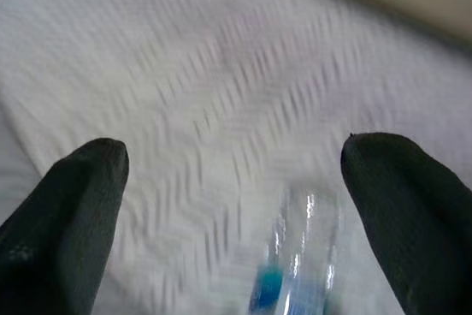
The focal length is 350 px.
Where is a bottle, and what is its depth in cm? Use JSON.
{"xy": [294, 281], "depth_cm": 30.0}
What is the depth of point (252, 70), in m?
0.429
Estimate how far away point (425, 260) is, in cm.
6.5
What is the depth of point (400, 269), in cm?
7.3
